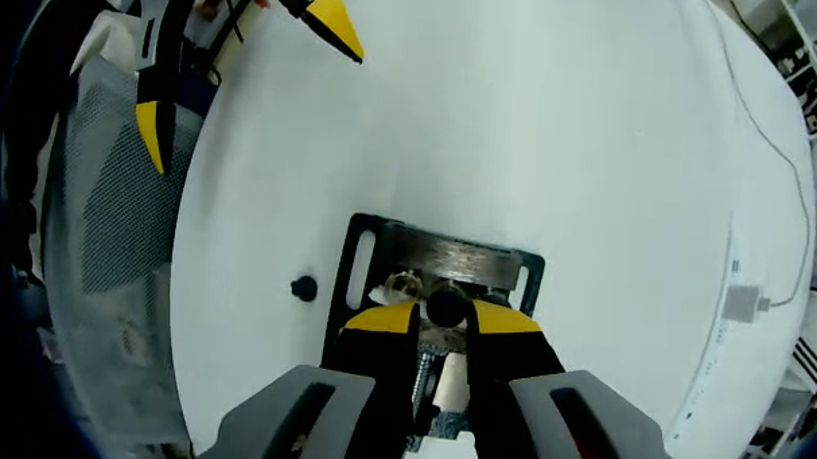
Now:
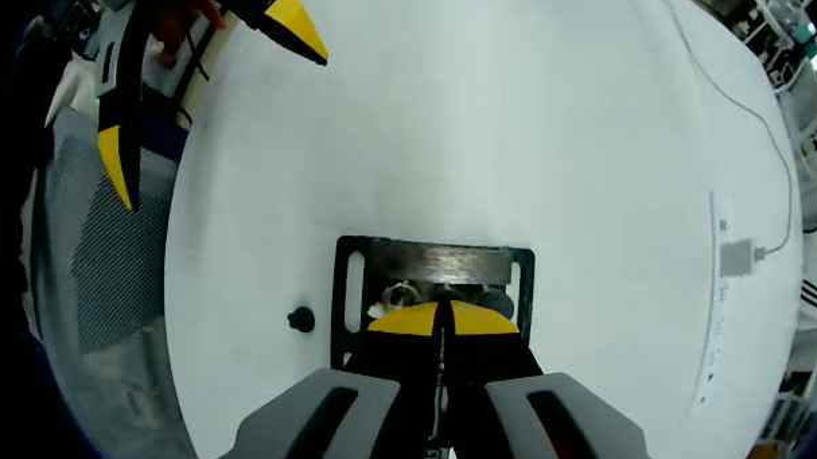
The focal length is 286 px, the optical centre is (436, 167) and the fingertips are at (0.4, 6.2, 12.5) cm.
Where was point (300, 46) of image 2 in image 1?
[337, 42]
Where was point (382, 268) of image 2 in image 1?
[389, 255]
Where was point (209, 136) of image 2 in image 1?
[236, 104]
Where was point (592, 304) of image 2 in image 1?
[588, 320]
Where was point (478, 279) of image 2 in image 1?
[483, 280]
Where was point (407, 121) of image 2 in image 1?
[436, 113]
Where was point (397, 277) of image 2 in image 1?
[404, 265]
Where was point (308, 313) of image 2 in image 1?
[312, 283]
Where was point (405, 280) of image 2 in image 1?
[411, 270]
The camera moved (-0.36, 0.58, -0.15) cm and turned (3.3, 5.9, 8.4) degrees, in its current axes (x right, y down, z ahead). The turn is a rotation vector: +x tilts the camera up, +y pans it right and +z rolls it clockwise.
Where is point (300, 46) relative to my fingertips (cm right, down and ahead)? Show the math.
In image 1: (337, 42)
Lens distortion: too large to triangulate
Estimated depth ≈ 13.2 cm
Right of the camera ≈ -7.3 cm
Down from the camera ≈ -6.5 cm
From the fingertips = (right, down, depth) - fingertips = (-7.3, -6.5, 13.2) - (0.4, 6.2, 12.5) = (-7.7, -12.7, 0.7) cm
Between the fingers? no
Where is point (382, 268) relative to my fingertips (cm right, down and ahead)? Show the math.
In image 1: (389, 255)
Lens distortion: too large to triangulate
Estimated depth ≈ 14.0 cm
Right of the camera ≈ -2.8 cm
Down from the camera ≈ 5.2 cm
From the fingertips = (right, down, depth) - fingertips = (-2.8, 5.2, 14.0) - (0.4, 6.2, 12.5) = (-3.2, -1.0, 1.5) cm
Between the fingers? maybe
